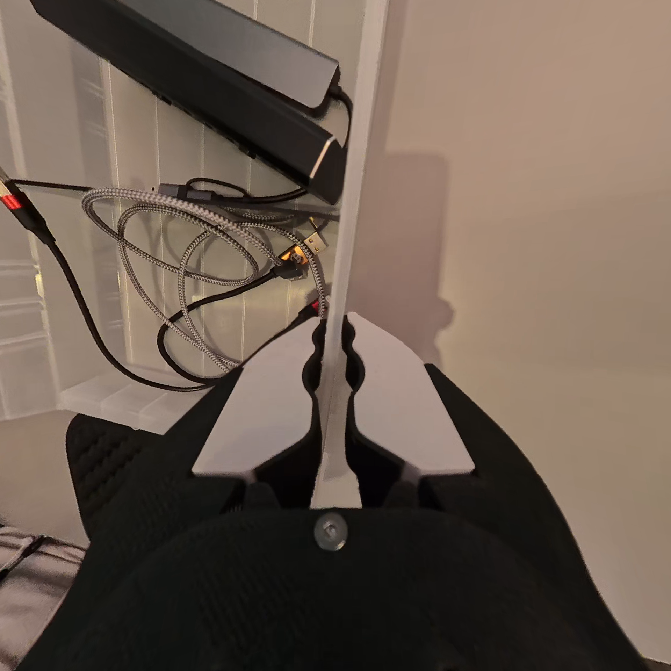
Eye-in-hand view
The gold plug at (317, 243) is at a depth of 17.5 centimeters.
The distance between the lens and the spot at pixel (446, 38) is 15.0 centimeters.
The distance from the camera to the spot at pixel (533, 159) is 15.5 centimeters.
From the lens, the spot at pixel (326, 231) is about 17.7 centimeters away.
